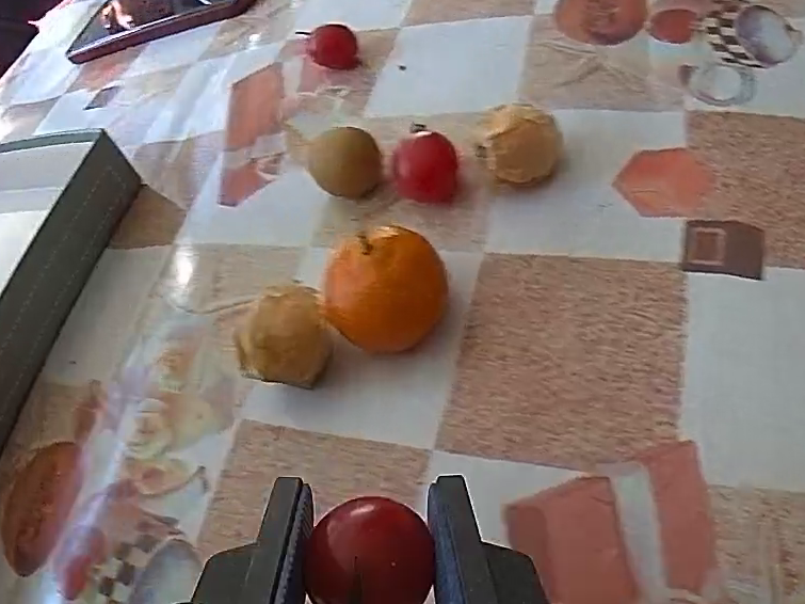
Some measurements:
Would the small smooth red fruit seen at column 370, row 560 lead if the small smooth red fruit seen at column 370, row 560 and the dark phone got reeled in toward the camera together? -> yes
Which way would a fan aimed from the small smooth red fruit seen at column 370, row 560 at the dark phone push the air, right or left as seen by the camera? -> left
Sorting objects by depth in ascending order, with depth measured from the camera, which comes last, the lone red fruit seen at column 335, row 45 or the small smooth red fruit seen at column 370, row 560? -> the lone red fruit
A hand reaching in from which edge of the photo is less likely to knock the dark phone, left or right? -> right
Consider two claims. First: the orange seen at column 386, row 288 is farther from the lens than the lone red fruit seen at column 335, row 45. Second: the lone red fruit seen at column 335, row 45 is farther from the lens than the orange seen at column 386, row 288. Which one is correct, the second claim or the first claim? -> the second claim
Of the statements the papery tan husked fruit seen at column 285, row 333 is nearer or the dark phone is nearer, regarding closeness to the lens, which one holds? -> the papery tan husked fruit is nearer
